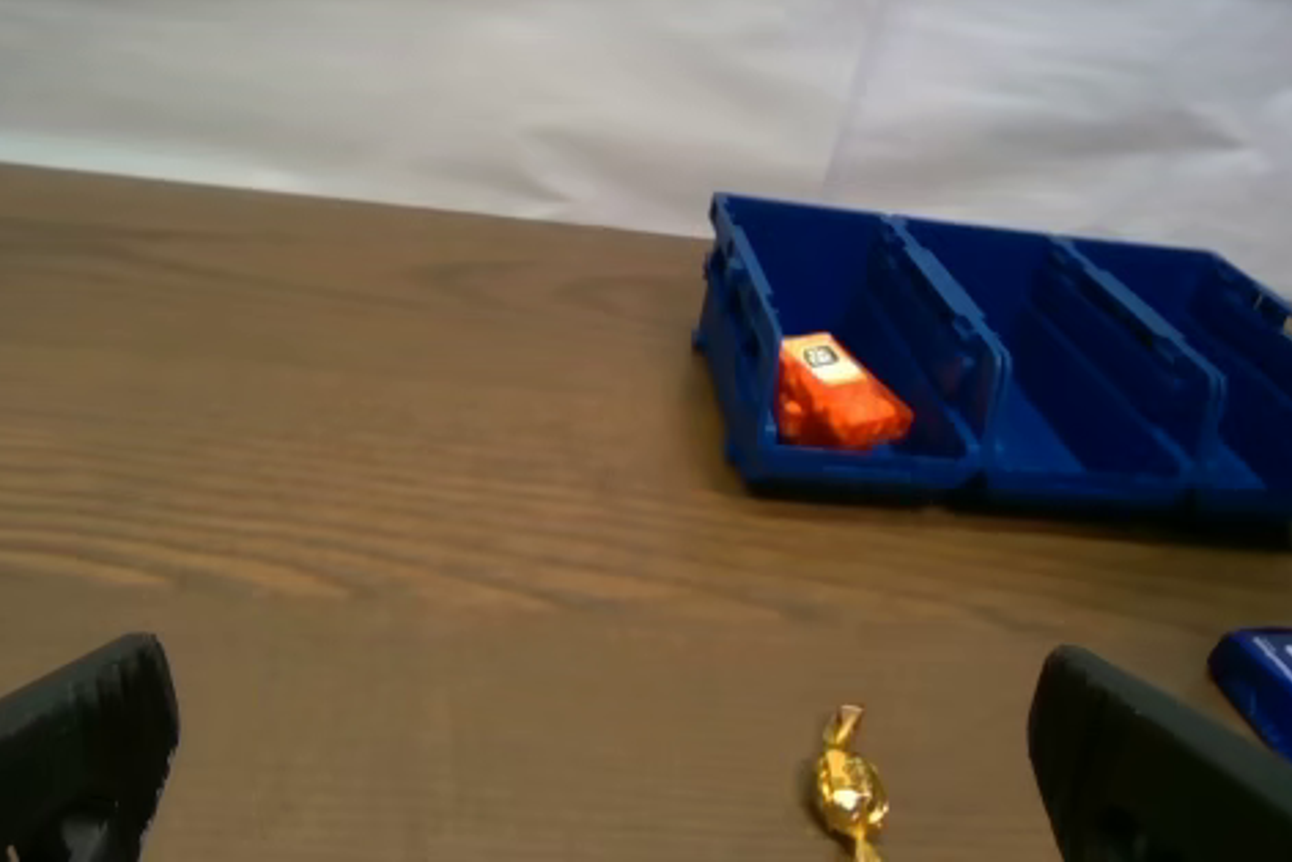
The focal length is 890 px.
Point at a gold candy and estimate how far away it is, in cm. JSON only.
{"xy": [848, 781], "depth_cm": 26.8}
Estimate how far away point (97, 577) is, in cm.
30.8
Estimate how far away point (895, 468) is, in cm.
37.6
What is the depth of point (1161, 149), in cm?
60.5
